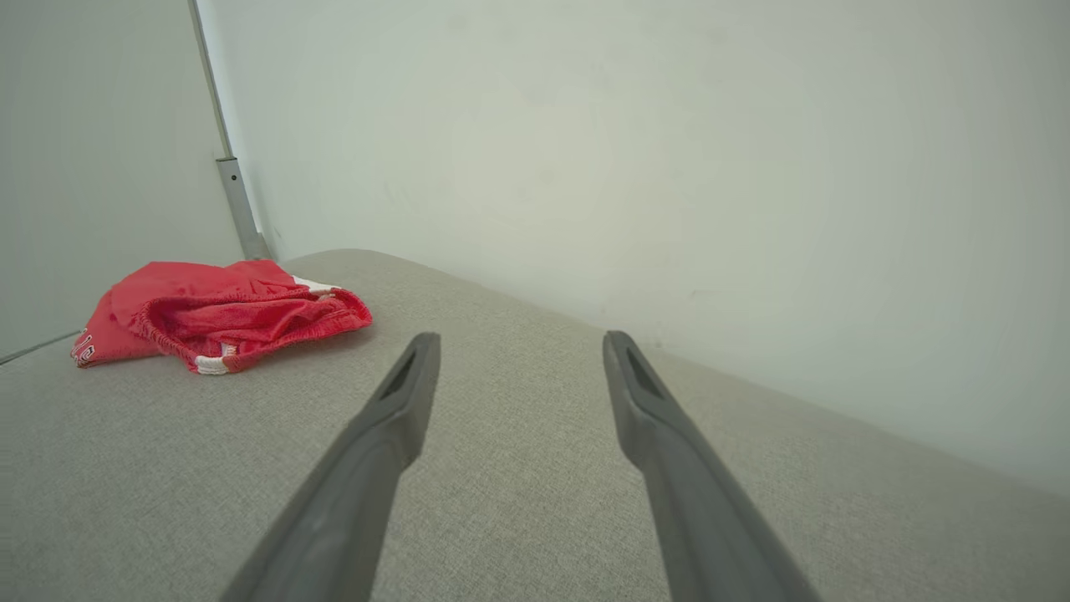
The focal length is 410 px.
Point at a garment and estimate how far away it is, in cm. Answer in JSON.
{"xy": [221, 313], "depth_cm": 31.4}
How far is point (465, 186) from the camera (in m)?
0.64
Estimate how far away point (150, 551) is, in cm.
19.5
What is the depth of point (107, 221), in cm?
76.3
